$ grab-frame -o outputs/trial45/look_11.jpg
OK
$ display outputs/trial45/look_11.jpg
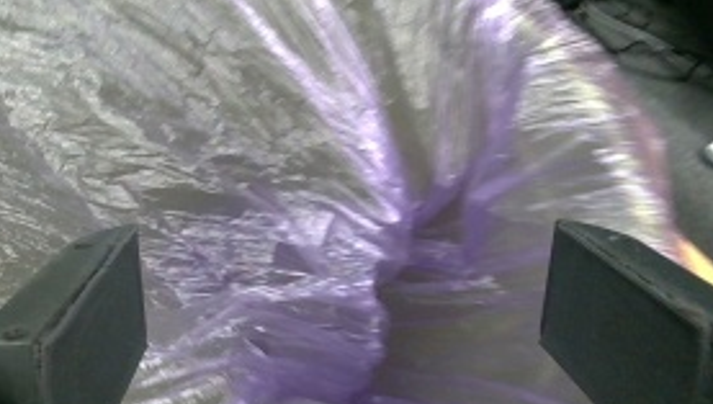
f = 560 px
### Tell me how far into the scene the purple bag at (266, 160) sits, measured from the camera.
~190 mm.

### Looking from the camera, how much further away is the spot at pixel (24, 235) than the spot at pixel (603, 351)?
~50 mm.

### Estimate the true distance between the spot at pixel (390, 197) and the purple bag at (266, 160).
~45 mm.

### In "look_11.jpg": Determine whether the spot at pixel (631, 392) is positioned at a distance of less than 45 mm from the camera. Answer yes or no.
No.

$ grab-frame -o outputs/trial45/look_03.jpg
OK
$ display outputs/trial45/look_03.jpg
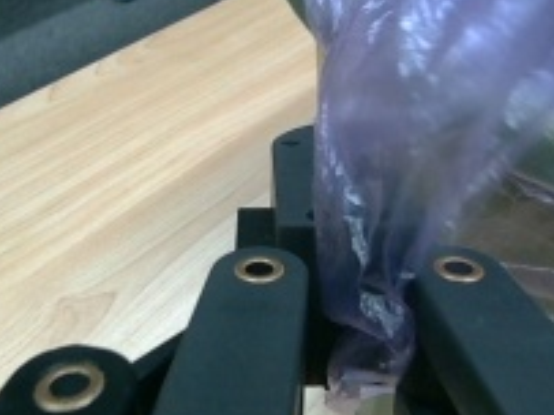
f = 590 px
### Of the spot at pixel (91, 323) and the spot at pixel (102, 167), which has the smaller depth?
The spot at pixel (91, 323).

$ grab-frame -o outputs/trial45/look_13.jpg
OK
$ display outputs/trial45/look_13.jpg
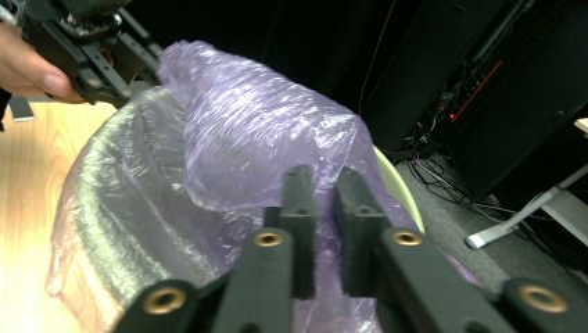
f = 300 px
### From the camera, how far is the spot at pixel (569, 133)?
~1455 mm.

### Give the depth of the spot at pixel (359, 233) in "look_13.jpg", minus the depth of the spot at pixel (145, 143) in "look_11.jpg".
-96 mm.

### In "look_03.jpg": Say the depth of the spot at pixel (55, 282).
~309 mm.

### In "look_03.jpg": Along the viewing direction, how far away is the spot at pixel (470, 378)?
~61 mm.

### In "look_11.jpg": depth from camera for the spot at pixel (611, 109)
~172 mm.

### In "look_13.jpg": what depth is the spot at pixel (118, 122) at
~179 mm.

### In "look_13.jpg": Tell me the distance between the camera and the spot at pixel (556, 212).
~1513 mm.

